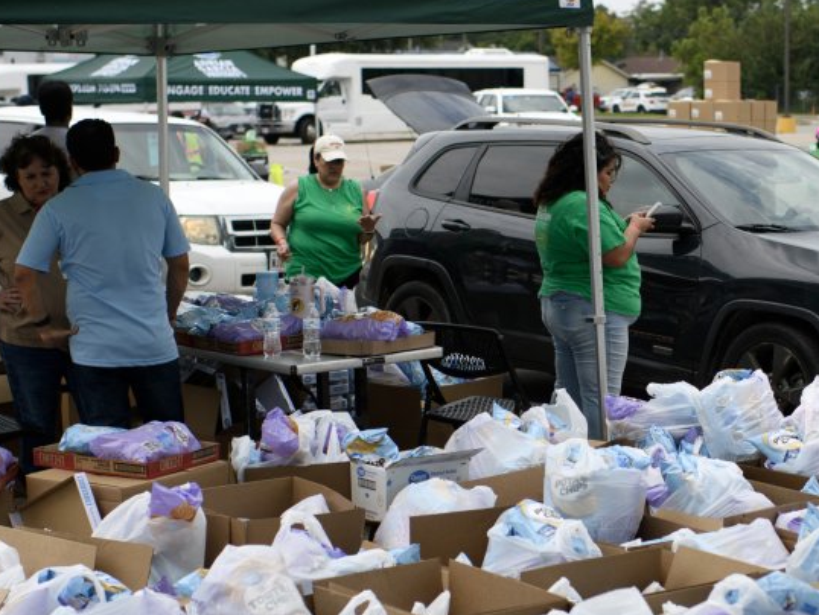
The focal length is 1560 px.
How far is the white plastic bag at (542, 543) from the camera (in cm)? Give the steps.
Opposite edges: (482, 567), (595, 541)
Real size ≈ 34.4 cm
Apparent size = √((595 − 482)² + (567 − 541)²) = 116 px
Depth = focal length × real size / apparent size = 1560 × 34.4 / 116 = 462.6 cm
